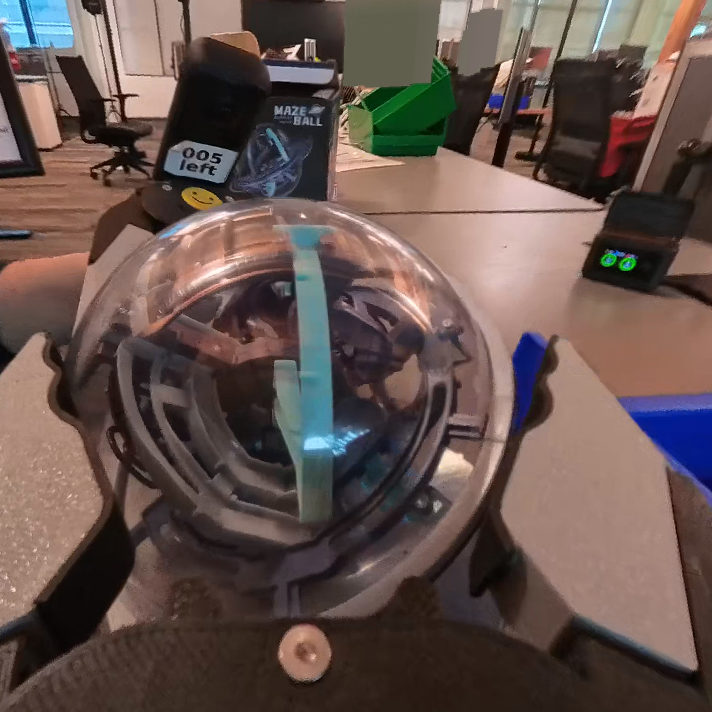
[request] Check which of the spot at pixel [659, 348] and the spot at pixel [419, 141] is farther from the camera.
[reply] The spot at pixel [419, 141].
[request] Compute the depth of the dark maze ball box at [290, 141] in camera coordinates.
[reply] 55.9 centimeters.
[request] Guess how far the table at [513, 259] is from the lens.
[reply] 57.7 centimeters.
